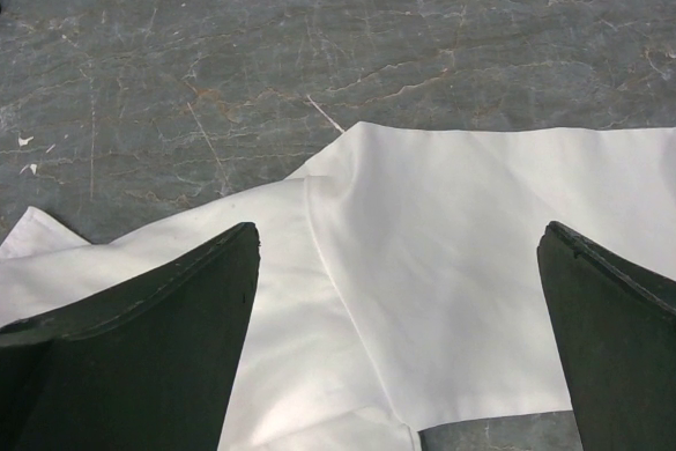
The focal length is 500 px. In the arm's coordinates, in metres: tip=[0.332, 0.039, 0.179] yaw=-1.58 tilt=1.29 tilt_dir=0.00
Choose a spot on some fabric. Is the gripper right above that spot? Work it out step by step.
Fabric: at (400, 344)
Where the gripper would land: (412, 306)
Offset right in the image: about -0.007 m
Offset up in the image: about -0.020 m
Image right, in the arm's axes = (cos(yaw), sin(yaw)) = (cos(-1.58), sin(-1.58)) = (-0.009, -1.000)
Image up, in the arm's axes = (-sin(yaw), cos(yaw)) = (1.000, -0.009)
Move = offset right * image right + offset up * image up = -0.007 * (-0.009, -1.000) + (-0.020) * (1.000, -0.009) = (-0.020, 0.007) m
Goal = tip + move = (0.332, 0.039) + (-0.020, 0.007) = (0.312, 0.046) m
Distance to move = sqrt((-0.020)^2 + 0.007^2) = 0.021 m
Lined up (within 0.02 m)? 0.021 >= 0.02, so no
